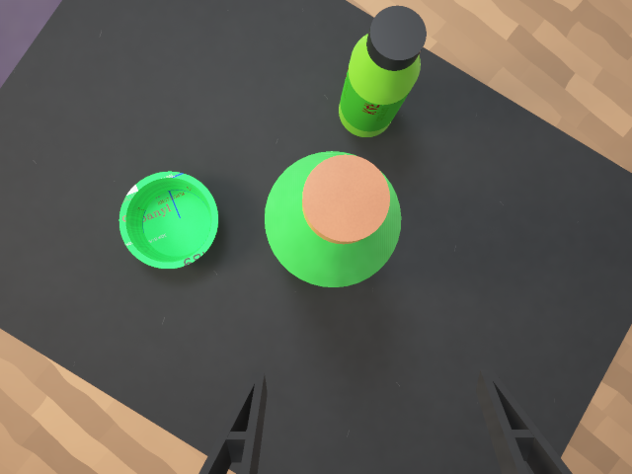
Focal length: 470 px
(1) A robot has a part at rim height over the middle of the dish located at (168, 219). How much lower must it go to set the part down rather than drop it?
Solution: ~2.2 centimeters.
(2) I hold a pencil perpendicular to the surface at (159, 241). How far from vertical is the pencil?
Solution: ~0°.
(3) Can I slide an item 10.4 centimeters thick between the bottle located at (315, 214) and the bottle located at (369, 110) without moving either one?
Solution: Nope.
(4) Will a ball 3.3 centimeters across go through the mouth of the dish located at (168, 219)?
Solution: Yep.
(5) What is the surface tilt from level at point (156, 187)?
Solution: ~77°.
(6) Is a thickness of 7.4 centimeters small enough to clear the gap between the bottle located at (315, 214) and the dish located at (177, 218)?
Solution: Nope.
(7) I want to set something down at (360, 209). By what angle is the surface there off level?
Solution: ~0°.
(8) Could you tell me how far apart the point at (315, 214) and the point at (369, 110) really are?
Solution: ~16.8 centimeters.
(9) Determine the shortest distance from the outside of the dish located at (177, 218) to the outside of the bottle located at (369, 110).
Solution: ~11.2 centimeters.
